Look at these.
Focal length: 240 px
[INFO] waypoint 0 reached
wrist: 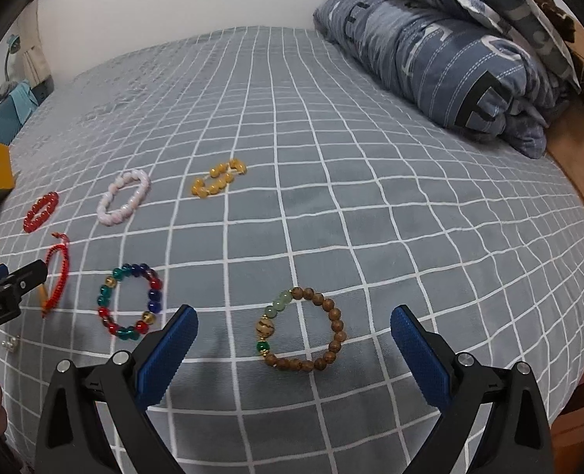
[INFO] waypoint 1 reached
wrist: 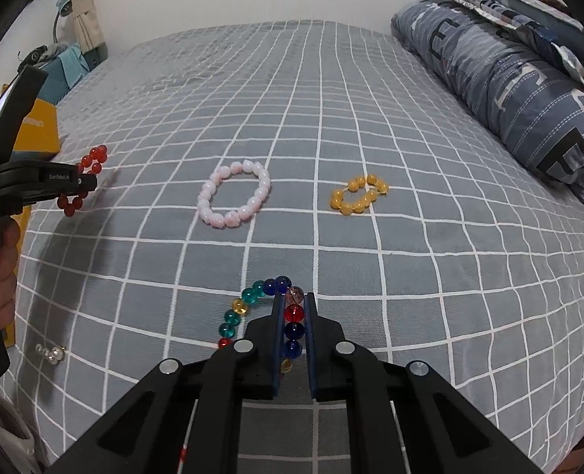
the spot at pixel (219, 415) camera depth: 4.3 cm
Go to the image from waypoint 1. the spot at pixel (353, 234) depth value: 18.3 cm
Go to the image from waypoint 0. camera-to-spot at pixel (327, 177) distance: 23.3 cm
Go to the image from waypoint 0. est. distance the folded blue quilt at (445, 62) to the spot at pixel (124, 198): 50.8 cm
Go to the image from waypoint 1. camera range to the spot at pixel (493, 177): 23.7 cm
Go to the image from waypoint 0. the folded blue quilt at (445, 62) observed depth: 25.8 cm
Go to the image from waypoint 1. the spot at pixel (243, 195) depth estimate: 20.4 cm
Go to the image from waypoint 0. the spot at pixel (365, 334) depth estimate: 14.8 cm
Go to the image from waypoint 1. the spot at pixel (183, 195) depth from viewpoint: 20.4 cm
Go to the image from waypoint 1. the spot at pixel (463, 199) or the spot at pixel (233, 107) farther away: The spot at pixel (233, 107)
